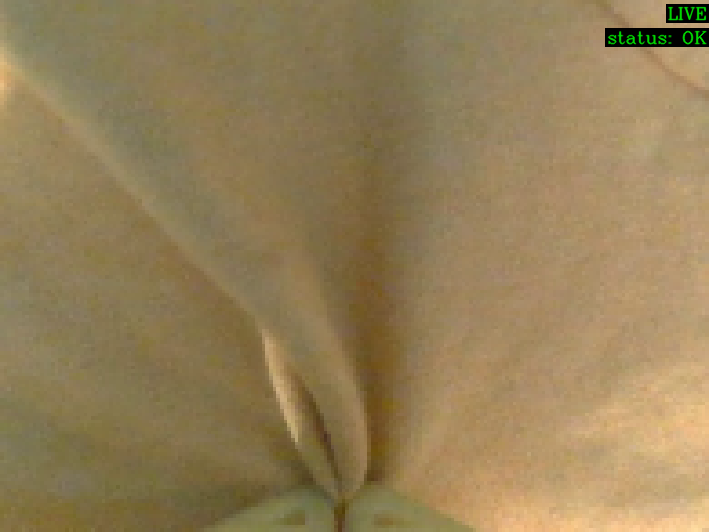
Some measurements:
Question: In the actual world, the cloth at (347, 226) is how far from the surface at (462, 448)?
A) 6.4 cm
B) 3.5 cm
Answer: B

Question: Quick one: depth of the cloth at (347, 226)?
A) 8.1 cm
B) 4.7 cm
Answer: A

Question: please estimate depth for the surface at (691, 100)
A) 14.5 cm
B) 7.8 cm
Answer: B

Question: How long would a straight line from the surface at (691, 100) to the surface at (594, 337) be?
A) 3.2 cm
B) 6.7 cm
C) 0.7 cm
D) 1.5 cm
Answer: A

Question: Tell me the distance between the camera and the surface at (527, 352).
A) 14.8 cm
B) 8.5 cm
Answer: B

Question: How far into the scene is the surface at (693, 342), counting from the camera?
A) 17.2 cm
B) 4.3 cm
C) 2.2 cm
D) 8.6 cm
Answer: D

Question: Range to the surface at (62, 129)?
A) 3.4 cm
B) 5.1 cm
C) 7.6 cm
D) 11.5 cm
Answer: C

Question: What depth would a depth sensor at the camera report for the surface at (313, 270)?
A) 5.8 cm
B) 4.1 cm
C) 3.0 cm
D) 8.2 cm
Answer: D

